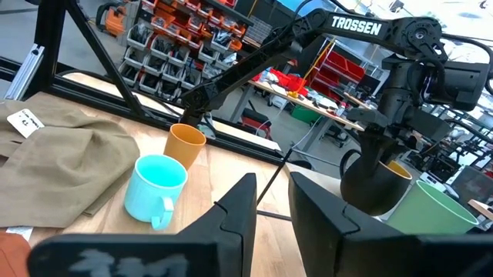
how to center the jaws on the handle at pixel 159,221? left or right, up or down, how much
left 145 millimetres; down 195 millimetres
How should the TCP move, along its own three axes, to reach the black mug at pixel 372,189?
right 212 millimetres; down 183 millimetres; forward 286 millimetres
If the end effector travels 510 millimetres straight along where it's pointed, does it stop short of the blue mug at pixel 165,188? Reply YES or NO.
NO
How far am I from the green cup, measured at the fingertips?
336 millimetres
How far to the left or right of where the gripper is pointing is the blue mug at pixel 165,188?
left 135 millimetres
How far up or down in the gripper frame must the TCP shift to be aligned with the blue mug at pixel 165,188?
down 145 millimetres
